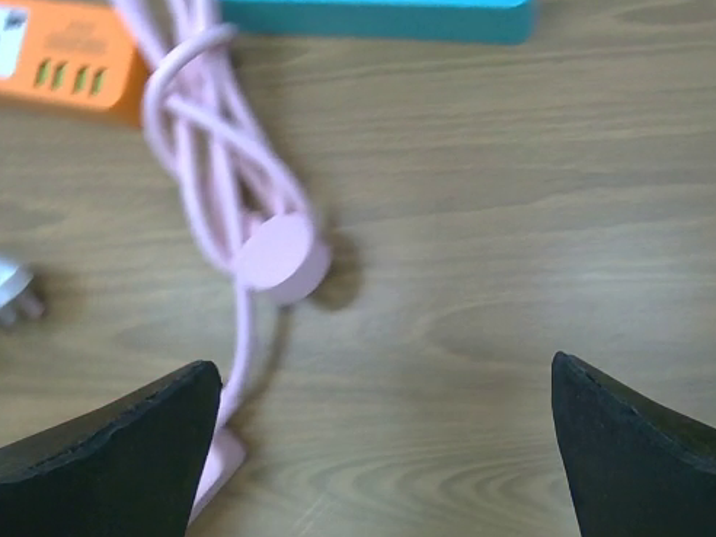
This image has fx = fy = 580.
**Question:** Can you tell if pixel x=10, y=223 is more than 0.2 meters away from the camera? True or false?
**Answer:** true

